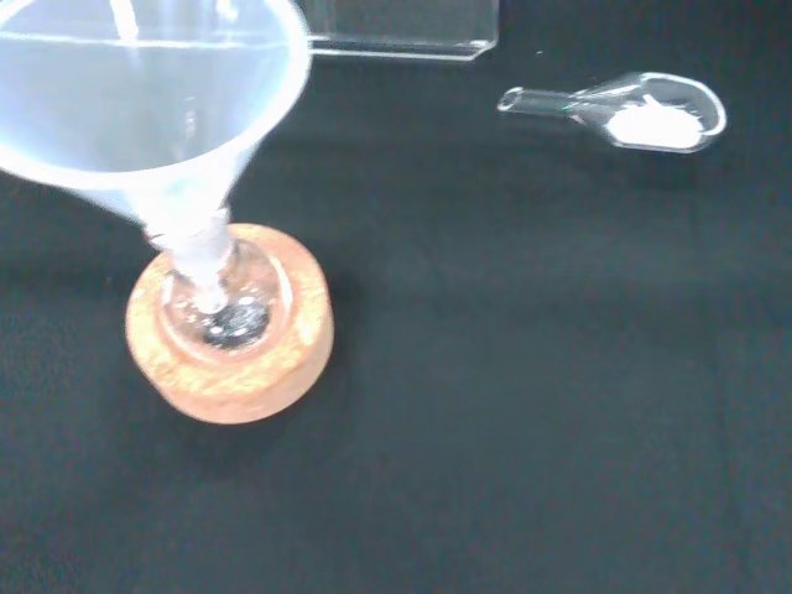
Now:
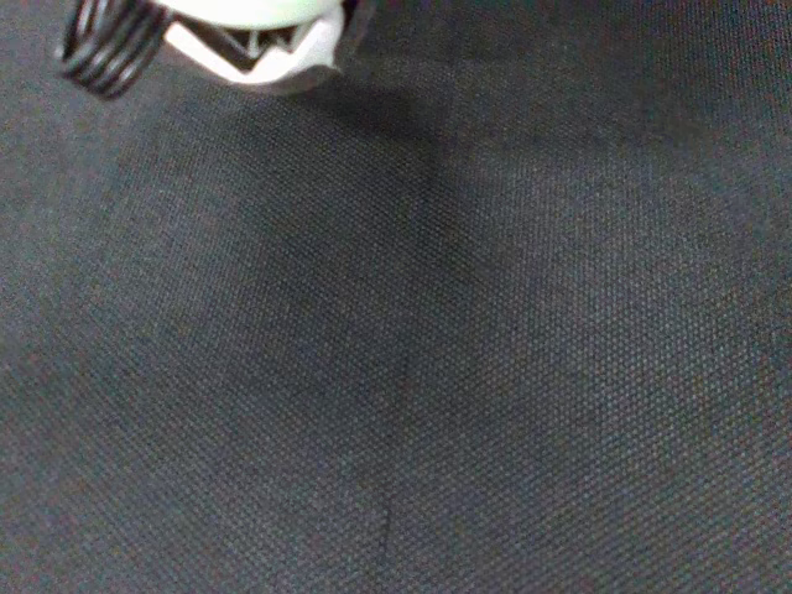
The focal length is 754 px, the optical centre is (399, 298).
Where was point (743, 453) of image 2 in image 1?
out of view
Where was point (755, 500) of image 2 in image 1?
out of view
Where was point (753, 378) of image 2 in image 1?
out of view
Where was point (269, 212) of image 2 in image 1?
[645, 240]
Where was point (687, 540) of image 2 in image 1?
out of view
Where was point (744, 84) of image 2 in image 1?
out of view
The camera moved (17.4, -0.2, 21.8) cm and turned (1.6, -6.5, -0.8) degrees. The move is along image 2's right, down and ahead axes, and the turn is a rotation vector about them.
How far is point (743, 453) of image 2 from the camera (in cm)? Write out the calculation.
Same point in image 1: out of view, so can't triangulate
Depth ≈ 9.6 cm
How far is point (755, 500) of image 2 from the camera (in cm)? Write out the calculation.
Same point in image 1: out of view, so can't triangulate
Depth ≈ 9.3 cm
